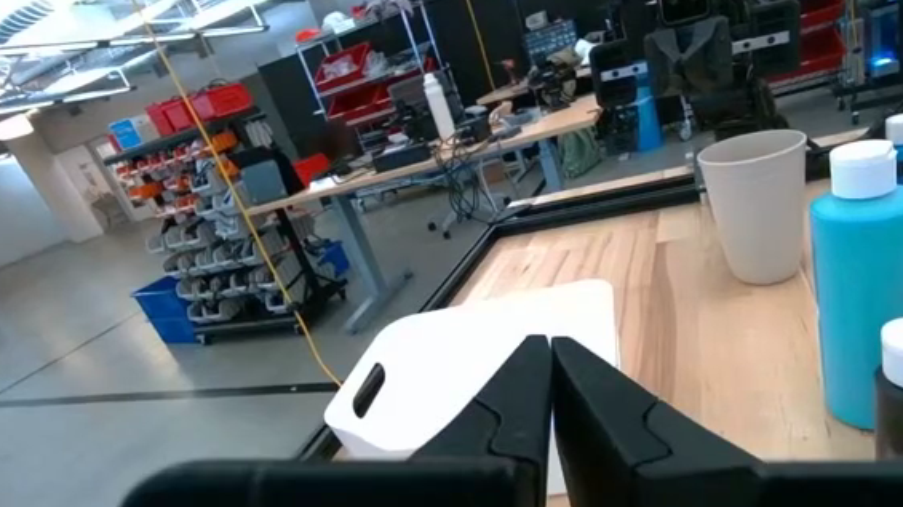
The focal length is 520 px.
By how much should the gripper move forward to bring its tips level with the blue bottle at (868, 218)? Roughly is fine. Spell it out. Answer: Fourteen centimetres
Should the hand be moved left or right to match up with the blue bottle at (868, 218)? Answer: Right
